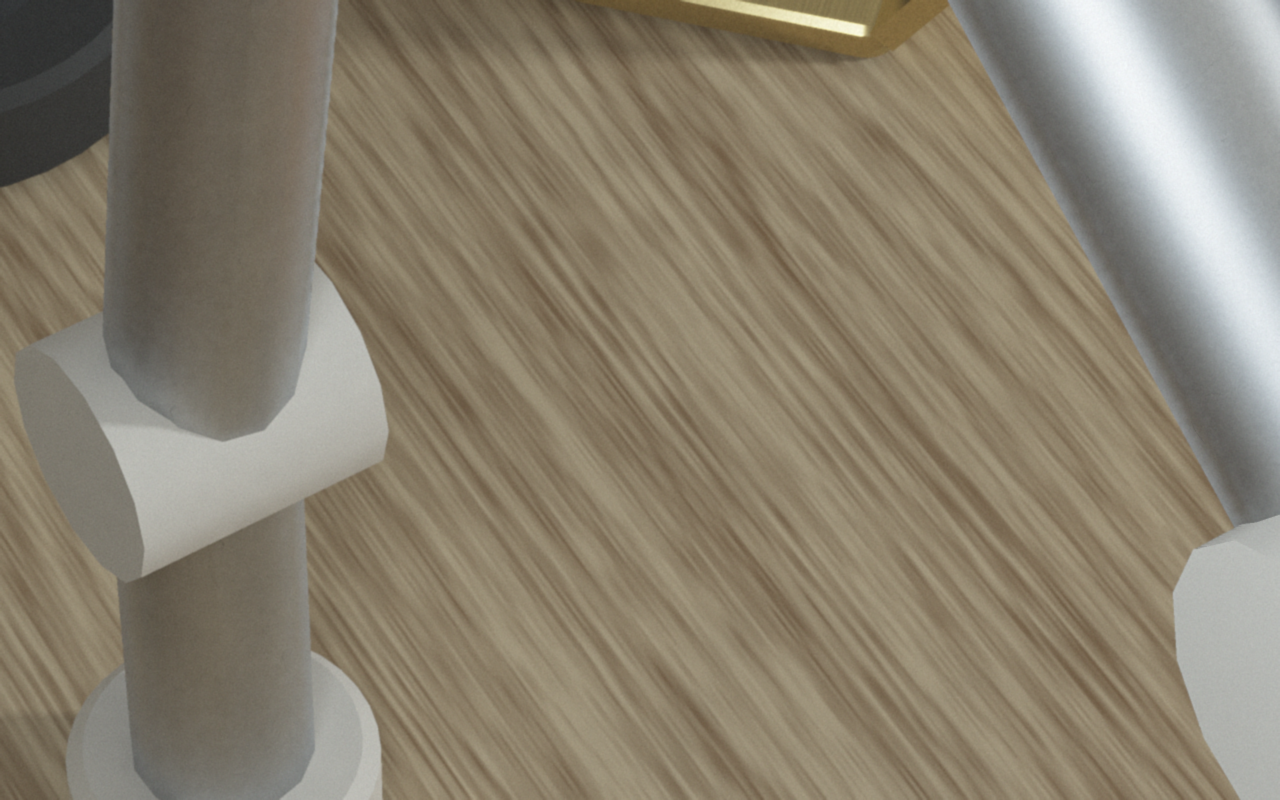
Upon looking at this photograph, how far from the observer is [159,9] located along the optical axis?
961mm

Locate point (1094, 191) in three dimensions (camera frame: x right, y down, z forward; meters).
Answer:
(0.062, -0.028, 0.704)

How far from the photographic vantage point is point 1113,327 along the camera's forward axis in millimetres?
1327

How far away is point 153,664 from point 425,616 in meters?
0.132

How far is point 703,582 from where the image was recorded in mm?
1268

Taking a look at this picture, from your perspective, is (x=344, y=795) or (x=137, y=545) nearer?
(x=137, y=545)

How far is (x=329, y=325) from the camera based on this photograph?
1.085 metres

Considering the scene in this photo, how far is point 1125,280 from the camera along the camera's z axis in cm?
70.6

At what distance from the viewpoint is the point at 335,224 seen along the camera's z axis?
1345 mm

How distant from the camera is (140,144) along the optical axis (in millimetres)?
999

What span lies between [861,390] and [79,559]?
7.93 inches

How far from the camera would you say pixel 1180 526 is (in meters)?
1.283

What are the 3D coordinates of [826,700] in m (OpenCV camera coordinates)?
(0.045, 0.072, 1.245)

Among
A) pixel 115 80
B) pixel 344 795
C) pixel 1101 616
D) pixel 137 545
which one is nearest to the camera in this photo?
pixel 115 80

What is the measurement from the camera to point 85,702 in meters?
1.201

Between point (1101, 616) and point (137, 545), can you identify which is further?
point (1101, 616)

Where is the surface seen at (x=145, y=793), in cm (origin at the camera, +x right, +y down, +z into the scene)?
(-11.2, 8.9, 117.9)

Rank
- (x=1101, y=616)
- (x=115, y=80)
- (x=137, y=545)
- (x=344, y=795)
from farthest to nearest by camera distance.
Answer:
(x=1101, y=616)
(x=344, y=795)
(x=137, y=545)
(x=115, y=80)

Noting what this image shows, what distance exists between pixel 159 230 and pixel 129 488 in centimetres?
7.2

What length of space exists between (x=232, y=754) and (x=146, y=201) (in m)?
0.188

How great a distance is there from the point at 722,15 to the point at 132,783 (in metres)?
0.313

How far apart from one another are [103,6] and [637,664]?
0.774ft
